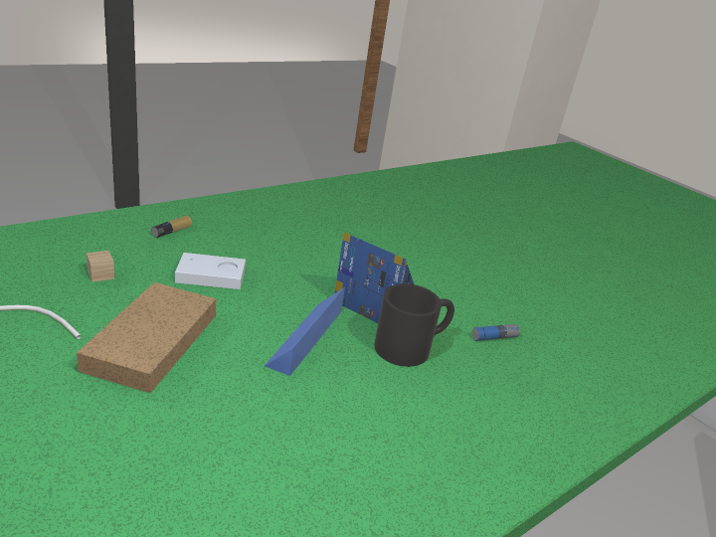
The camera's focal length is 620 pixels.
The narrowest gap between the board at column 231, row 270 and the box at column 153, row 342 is 2.0 inches.
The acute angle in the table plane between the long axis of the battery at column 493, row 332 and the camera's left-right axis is 19 degrees.
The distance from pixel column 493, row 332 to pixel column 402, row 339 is 6.2 inches.
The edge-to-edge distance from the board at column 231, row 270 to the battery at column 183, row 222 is 3.1 inches.
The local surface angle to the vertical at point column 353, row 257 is 0 degrees.
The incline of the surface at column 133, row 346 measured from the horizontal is 0 degrees.
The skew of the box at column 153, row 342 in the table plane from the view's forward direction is 9 degrees.
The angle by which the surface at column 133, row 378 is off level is 90 degrees.
